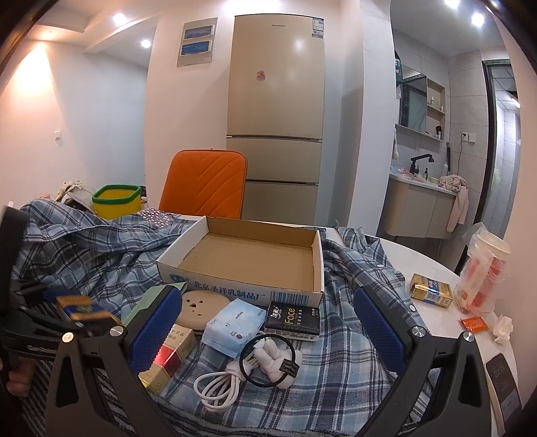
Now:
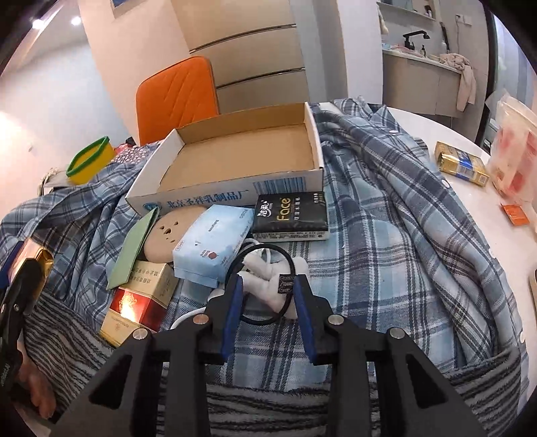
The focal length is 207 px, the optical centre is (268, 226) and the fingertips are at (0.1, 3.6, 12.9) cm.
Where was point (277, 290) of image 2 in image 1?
[279, 367]
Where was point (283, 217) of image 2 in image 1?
[289, 321]
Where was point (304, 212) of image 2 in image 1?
[304, 321]
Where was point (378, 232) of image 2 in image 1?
[353, 340]
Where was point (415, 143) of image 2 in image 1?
[395, 276]
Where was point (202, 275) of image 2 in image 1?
[227, 347]
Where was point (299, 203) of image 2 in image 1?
[301, 314]
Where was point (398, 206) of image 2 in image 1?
[371, 324]
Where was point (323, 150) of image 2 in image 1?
[324, 276]
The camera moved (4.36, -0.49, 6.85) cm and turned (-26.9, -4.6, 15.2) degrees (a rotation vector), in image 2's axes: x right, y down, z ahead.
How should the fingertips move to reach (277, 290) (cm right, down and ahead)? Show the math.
Match in image 1: (279, 367)
Lens distortion: too large to triangulate
Depth ≈ 13.4 cm
Right of the camera = (x − centre x) × depth ÷ focal length = (277 − 268) × 13.4 ÷ 207 = 0.6 cm
Down from the camera = (y − centre y) × depth ÷ focal length = (290 − 226) × 13.4 ÷ 207 = 4.1 cm
From the fingertips = (right, down, depth) − fingertips = (0.6, 4.1, 13.4) − (0.1, 3.6, 12.9) = (0.5, 0.5, 0.5) cm
Between the fingers? yes
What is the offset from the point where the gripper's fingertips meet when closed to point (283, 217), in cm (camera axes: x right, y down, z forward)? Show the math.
Match in image 1: (289, 321)
Lens distortion: too large to triangulate
Depth ≈ 17.0 cm
Right of the camera = (x − centre x) × depth ÷ focal length = (283 − 268) × 17.0 ÷ 207 = 1.2 cm
Down from the camera = (y − centre y) × depth ÷ focal length = (217 − 226) × 17.0 ÷ 207 = -0.7 cm
From the fingertips = (right, down, depth) − fingertips = (1.2, -0.7, 17.0) − (0.1, 3.6, 12.9) = (1.1, -4.3, 4.1) cm
Between the fingers? no
